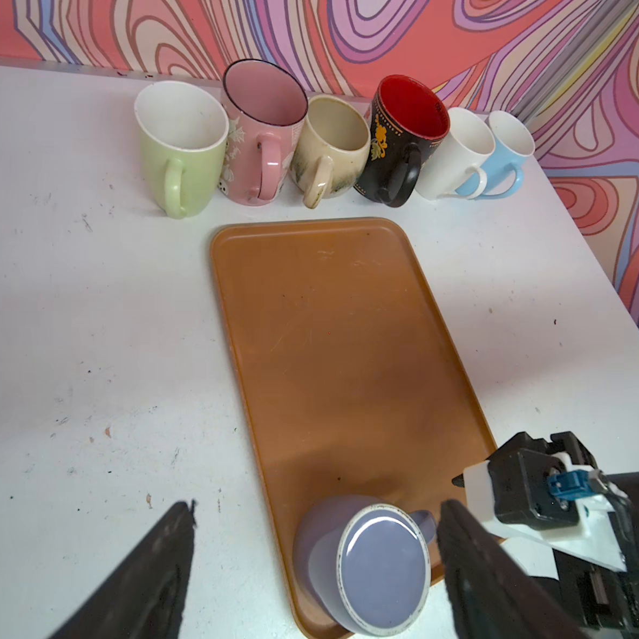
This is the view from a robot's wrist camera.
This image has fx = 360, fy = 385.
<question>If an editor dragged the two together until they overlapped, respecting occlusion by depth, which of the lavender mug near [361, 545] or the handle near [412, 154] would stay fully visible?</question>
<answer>the lavender mug</answer>
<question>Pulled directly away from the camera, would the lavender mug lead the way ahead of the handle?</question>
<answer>no</answer>
